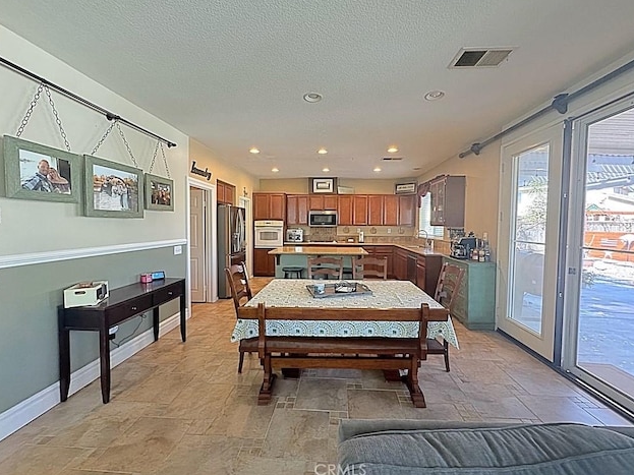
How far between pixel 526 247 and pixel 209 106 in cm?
378

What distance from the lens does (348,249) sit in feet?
23.2

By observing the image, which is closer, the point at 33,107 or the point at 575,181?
the point at 33,107

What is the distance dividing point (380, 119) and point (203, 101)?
1.93m

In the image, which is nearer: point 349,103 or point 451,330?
point 451,330

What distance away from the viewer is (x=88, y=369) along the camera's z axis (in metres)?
3.08

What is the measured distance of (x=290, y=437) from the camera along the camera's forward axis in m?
2.29

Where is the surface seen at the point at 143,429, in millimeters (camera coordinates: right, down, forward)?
(-1145, 1272, 2399)

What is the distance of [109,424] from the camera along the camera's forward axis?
2455 mm

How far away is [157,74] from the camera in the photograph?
294 cm

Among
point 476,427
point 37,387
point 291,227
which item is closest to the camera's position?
point 476,427

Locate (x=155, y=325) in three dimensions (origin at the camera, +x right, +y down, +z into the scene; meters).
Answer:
(-1.88, 1.03, 4.21)

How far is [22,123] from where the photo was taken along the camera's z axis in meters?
2.40

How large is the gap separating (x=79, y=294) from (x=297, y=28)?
246cm

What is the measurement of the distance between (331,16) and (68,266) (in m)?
2.65

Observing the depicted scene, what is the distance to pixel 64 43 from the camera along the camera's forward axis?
96.2 inches

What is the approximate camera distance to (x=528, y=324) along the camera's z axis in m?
3.95

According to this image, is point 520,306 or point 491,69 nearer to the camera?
point 491,69

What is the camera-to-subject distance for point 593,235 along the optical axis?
2985 millimetres

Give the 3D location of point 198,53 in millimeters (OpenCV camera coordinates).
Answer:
(-841, -1314, 2561)

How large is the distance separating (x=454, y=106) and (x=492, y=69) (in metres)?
0.86

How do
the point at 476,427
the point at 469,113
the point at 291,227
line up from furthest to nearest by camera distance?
the point at 291,227 > the point at 469,113 > the point at 476,427

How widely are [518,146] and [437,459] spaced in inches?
165
